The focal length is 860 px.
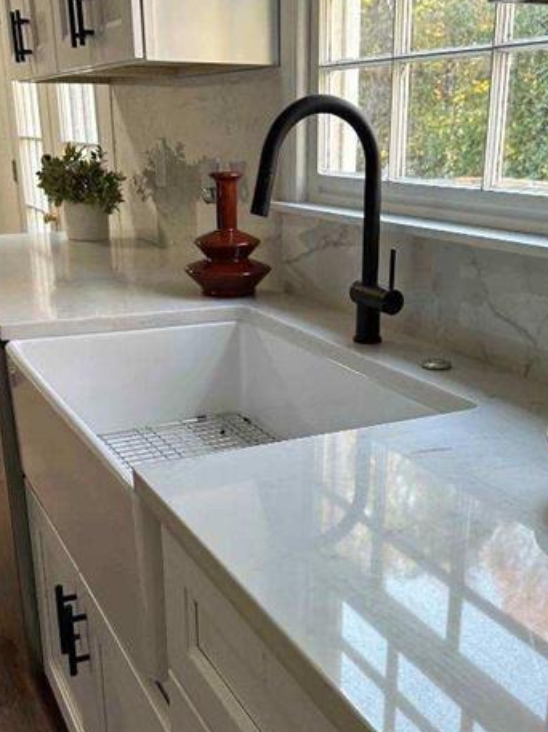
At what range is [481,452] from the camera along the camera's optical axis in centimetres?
101

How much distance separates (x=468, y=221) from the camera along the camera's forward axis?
60.1 inches

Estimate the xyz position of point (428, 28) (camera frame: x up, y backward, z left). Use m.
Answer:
(0.62, -1.67, -0.29)

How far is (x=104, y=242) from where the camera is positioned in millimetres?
3054

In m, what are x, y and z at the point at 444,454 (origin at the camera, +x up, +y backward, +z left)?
(-0.10, -1.01, -0.20)

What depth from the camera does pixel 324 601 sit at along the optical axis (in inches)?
27.0

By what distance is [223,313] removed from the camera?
75.1 inches

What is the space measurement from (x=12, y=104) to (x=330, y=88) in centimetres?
353

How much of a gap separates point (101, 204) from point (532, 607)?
2578 millimetres

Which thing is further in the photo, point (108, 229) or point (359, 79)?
point (108, 229)

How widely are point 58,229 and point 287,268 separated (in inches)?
99.2

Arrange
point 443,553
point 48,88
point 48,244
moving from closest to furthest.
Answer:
point 443,553, point 48,244, point 48,88

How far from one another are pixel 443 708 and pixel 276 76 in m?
1.82

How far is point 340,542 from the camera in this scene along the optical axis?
0.79 metres

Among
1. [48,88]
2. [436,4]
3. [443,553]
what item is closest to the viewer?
[443,553]

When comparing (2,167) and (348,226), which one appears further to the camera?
(2,167)

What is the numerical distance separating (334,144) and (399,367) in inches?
30.5

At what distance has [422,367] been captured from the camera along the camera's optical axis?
55.1 inches

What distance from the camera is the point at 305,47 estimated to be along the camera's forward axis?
2008mm

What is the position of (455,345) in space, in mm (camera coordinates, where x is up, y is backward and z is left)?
(36, -1518, -320)

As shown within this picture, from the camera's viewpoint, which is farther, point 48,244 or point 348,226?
point 48,244

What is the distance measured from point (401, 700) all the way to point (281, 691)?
0.16 meters

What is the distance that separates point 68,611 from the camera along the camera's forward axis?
148 centimetres
